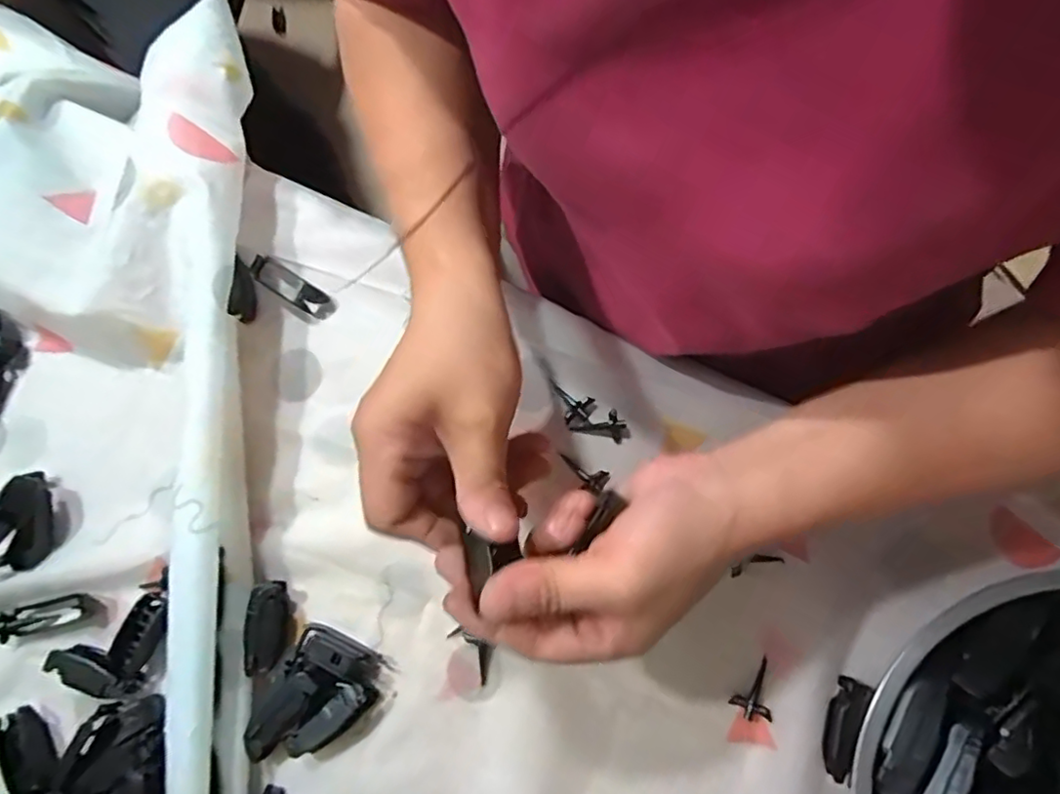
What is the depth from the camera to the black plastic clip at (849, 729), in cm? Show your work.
Opposite edges: (858, 680), (828, 775)
Actual size parallel to the image plane ≈ 4.9 cm
Apparent size = √((858 − 828)² + (775 − 680)²) = 100 px
Focal length ≈ 600 px
Depth = focal length × actual size / apparent size = 600 × 4.9 / 100 = 29.4 cm
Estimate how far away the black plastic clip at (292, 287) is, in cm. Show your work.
Opposite edges: (251, 262), (330, 315)
Actual size parallel to the image plane ≈ 5.9 cm
Apparent size = √((330 − 251)² + (315 − 262)²) = 95 px
Depth = focal length × actual size / apparent size = 600 × 5.9 / 95 = 37.3 cm
